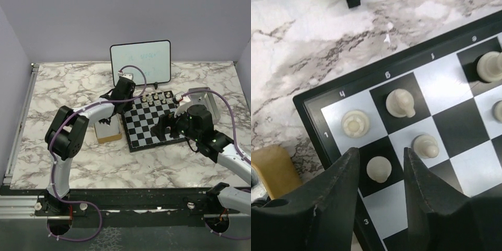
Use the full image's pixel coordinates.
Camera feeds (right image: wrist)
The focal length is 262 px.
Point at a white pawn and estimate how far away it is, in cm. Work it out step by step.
Position in the image: (378, 168)
Edge pixels: (367, 162), (390, 174)
Size in the image = √((390 − 367)² + (174 − 162)²) = 26 px
Actual size ≈ 1.7 cm
Depth = focal length × actual size ÷ size in the image = 262 × 1.7 ÷ 26 = 17.1 cm
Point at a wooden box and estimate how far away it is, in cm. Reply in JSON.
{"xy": [271, 160], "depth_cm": 15.2}
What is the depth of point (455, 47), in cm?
17.3
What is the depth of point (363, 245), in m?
0.175
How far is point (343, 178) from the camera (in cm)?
9.9
